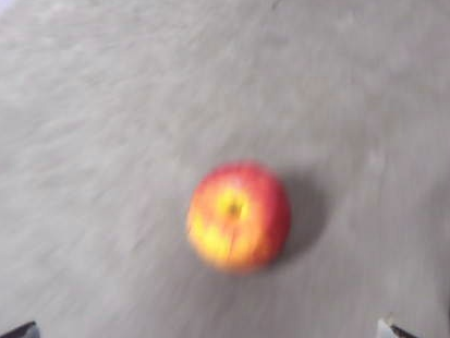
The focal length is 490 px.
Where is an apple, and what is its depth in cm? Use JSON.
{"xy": [240, 217], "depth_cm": 32.3}
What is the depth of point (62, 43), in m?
0.55
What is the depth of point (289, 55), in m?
0.43
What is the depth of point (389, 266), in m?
0.33
